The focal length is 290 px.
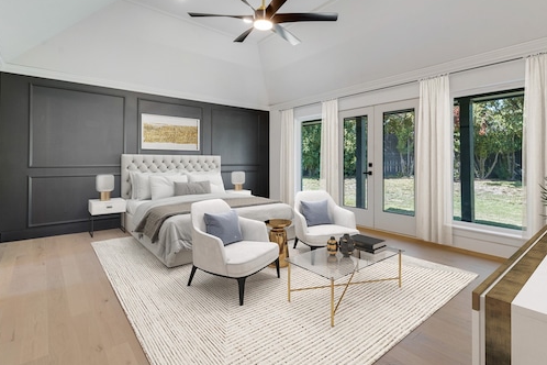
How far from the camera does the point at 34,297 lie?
277 centimetres

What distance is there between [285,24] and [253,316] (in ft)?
14.5

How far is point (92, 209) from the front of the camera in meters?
4.69

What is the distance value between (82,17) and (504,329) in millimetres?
5398

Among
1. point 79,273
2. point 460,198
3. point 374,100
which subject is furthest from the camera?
point 374,100

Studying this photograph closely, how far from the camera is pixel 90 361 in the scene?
75.5 inches

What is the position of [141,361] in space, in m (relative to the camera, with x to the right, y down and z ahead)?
(-0.83, 1.12, 1.92)

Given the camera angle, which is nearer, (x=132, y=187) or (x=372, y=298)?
(x=372, y=298)

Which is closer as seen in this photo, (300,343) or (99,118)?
(300,343)

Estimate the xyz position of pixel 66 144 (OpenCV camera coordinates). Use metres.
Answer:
(-3.44, -0.65, 4.87)

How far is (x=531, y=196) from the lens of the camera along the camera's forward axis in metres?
3.33

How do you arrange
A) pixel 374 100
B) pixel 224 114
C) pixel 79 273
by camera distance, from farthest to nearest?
pixel 224 114 > pixel 374 100 > pixel 79 273

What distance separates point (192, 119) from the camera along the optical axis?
20.0 feet

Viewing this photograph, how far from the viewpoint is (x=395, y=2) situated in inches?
139

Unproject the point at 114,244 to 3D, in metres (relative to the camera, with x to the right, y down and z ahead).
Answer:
(-2.34, 0.90, 4.39)

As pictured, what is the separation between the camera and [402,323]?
2.26 meters

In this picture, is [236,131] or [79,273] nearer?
[79,273]

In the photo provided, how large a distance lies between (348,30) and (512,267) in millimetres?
4167

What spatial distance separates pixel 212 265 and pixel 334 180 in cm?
358

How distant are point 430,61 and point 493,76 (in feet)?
2.78

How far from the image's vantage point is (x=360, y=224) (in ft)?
17.9

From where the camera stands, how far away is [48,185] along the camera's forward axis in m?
4.77

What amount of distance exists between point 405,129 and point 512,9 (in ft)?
6.67
